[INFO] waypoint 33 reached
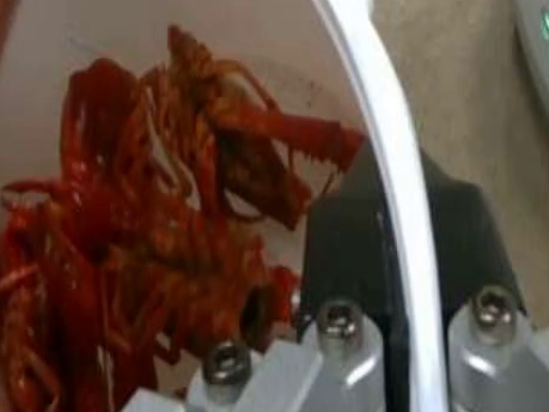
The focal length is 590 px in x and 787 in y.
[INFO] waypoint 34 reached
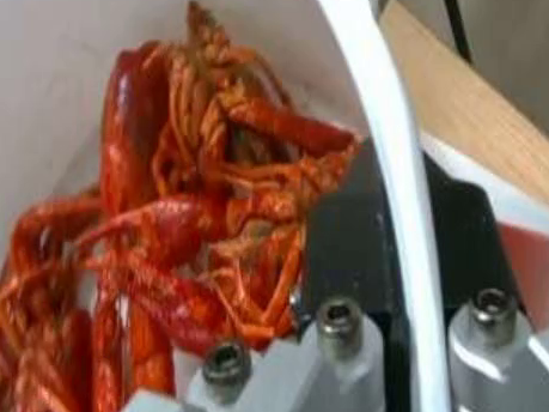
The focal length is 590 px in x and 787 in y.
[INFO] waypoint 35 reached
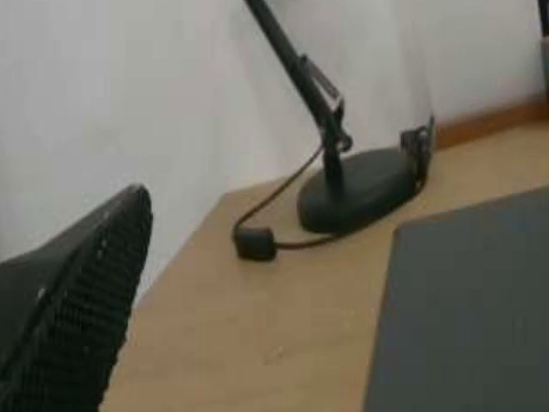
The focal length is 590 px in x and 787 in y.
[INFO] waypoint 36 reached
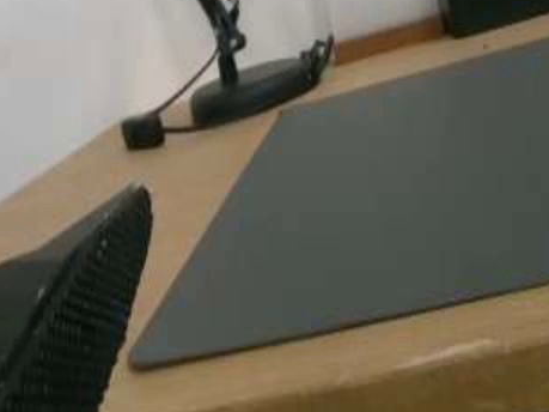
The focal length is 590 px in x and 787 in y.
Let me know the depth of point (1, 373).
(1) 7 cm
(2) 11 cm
1
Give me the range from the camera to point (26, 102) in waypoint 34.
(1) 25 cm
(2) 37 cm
1
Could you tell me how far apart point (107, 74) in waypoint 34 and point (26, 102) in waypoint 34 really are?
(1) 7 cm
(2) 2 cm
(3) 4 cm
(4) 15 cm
3
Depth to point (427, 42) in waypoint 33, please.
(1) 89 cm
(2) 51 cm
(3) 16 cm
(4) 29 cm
1
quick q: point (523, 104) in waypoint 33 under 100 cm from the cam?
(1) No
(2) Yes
2
